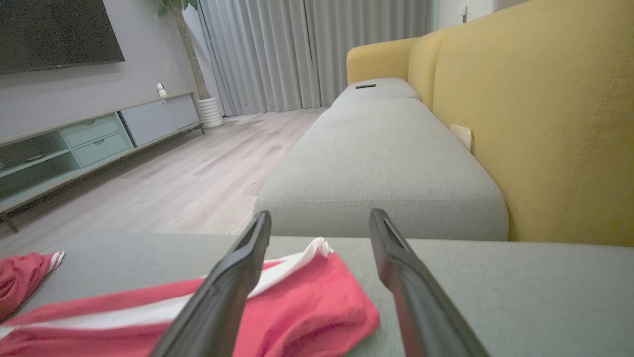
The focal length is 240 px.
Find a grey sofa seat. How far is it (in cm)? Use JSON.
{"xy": [379, 157], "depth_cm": 60.8}
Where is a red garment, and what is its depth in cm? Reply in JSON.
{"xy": [311, 314], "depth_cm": 20.5}
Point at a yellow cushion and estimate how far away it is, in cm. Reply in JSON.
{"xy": [533, 86], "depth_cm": 42.1}
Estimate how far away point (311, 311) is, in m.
0.211
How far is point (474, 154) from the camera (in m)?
0.692
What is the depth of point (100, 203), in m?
1.539
